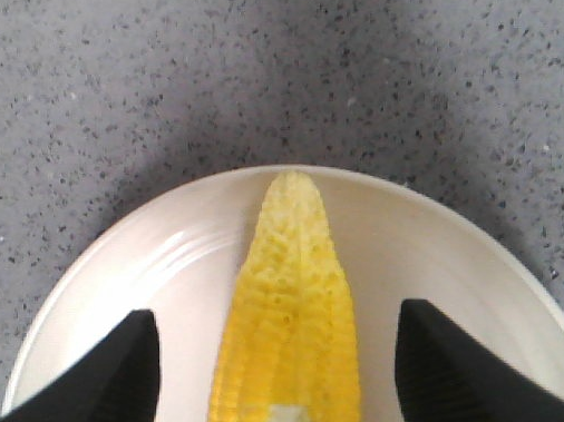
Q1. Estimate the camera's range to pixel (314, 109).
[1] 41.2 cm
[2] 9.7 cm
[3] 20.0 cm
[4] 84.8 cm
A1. [3]

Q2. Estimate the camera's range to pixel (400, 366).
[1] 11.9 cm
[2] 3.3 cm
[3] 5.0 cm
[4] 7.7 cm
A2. [1]

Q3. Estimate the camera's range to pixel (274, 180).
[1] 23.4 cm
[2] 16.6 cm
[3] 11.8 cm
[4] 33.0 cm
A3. [2]

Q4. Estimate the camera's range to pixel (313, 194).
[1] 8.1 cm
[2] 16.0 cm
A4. [2]

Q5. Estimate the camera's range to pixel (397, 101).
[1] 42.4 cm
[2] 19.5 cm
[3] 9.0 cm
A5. [2]

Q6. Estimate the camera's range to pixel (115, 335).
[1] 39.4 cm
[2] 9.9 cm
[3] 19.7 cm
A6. [2]

